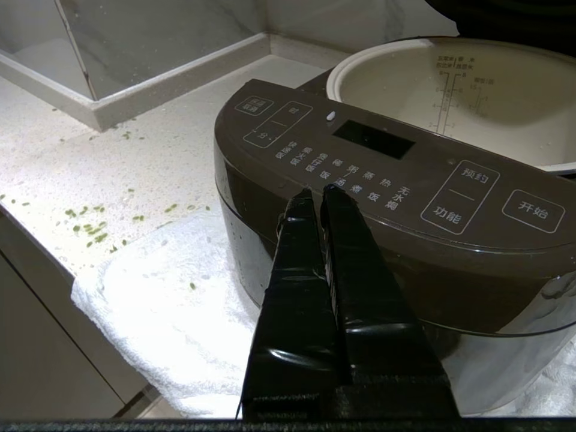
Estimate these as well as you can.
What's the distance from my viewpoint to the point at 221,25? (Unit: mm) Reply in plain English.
Relative to the camera, the point at 221,25 sits at a depth of 717 mm.
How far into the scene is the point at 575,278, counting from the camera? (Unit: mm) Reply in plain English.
The point at 575,278 appears at a camera distance of 151 mm.
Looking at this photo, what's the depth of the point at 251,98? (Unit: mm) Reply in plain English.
The estimated depth of the point at 251,98 from the camera is 247 mm.
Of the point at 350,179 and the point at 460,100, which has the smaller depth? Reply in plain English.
Depth-wise, of the point at 350,179 and the point at 460,100, the nearer is the point at 350,179.
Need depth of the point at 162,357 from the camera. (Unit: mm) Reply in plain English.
The picture puts the point at 162,357 at a depth of 323 mm.
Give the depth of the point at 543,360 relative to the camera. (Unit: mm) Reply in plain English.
Looking through the camera, the point at 543,360 is about 186 mm away.
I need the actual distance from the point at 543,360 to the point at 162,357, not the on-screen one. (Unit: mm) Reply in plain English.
The estimated distance from the point at 162,357 to the point at 543,360 is 273 mm.
